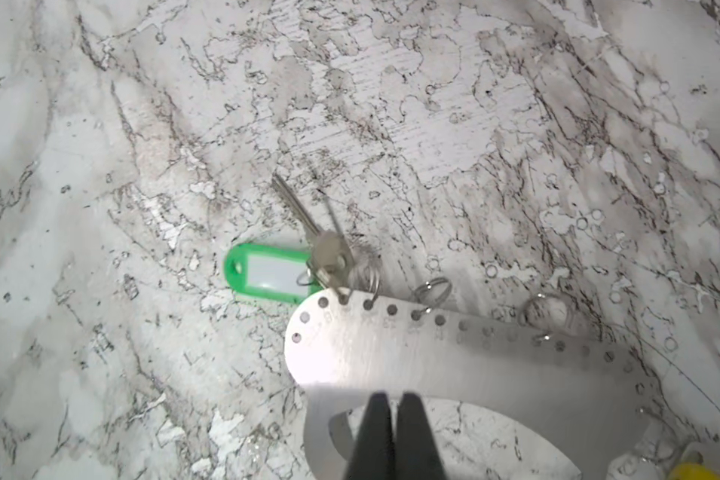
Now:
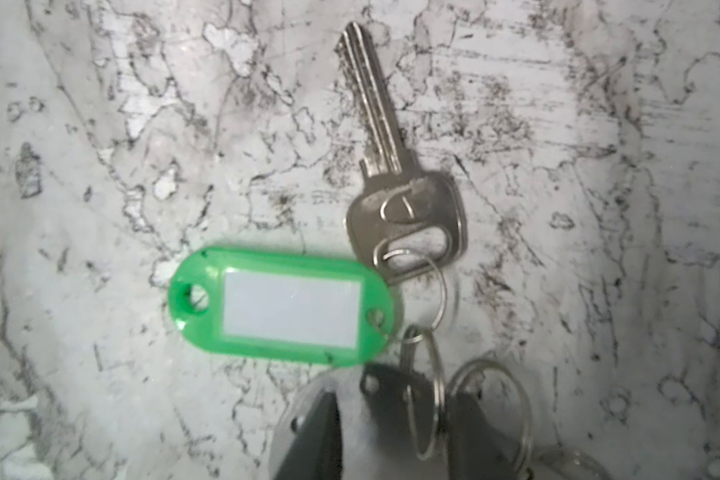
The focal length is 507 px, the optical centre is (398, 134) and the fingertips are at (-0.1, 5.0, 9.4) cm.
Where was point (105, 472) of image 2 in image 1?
[208, 416]
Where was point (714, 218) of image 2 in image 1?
[438, 161]
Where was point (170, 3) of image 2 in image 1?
[171, 183]
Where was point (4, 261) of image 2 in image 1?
[131, 334]
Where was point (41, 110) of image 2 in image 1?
[128, 256]
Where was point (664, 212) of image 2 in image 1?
[416, 169]
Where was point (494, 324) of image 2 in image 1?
[363, 254]
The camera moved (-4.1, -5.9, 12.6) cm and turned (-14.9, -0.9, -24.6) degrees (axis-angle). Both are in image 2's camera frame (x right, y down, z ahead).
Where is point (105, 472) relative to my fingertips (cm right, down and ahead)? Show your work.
In image 1: (208, 416)
Lens distortion: small
Corrected for the turn = (208, 416) rotated by (14.9, 0.9, 24.6) degrees = (166, 174)
Parallax in y = 174 - 472 = -298 px
Pixels from centre = 174 - 134 = 40 px
Depth = (focal length · move down - pixels from centre · move ahead) / parallax = (507 · (-5.9) - 40 · 12.6) / (-298) = (-2991.3 - 504) / (-298) = -3495.3 / (-298) = 11.7 cm
Right of the camera ≈ -6.8 cm
Down from the camera ≈ 7.3 cm
Offset = (right, down, depth) - fingertips = (-6.8, 7.3, 11.7) - (-0.1, 5.0, 9.4) = (-6.7, 2.3, 2.3) cm
Is that point where the fingertips would close? no
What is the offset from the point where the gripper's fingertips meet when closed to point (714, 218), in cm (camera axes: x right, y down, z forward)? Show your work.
In image 1: (438, 161)
Lens distortion: small
Corrected for the turn = (438, 161) rotated by (14.9, 0.9, 24.6) degrees = (460, 48)
Parallax in x = 460 - 714 = -254 px
Pixels from centre = 460 - 398 = 62 px
Depth = (focal length · move right - pixels from centre · move ahead) / parallax = (507 · (-4.1) - 62 · 12.6) / (-254) = (-2078.7 - 781.2) / (-254) = -2859.9 / (-254) = 11.3 cm
Right of the camera ≈ 7.1 cm
Down from the camera ≈ 1.7 cm
Offset = (right, down, depth) - fingertips = (7.1, 1.7, 11.3) - (-0.1, 5.0, 9.4) = (7.2, -3.3, 1.9) cm
Is that point where the fingertips would close? no
